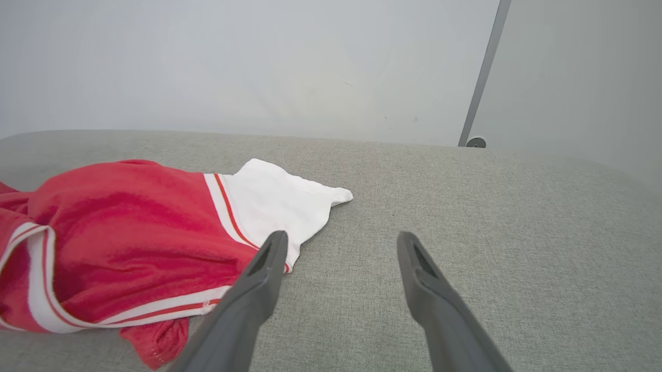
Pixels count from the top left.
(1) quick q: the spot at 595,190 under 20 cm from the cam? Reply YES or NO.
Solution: NO.
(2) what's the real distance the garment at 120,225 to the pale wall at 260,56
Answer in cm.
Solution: 44.8
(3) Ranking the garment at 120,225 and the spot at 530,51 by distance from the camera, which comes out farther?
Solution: spot at 530,51
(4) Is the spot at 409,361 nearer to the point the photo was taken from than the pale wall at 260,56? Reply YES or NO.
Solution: YES.
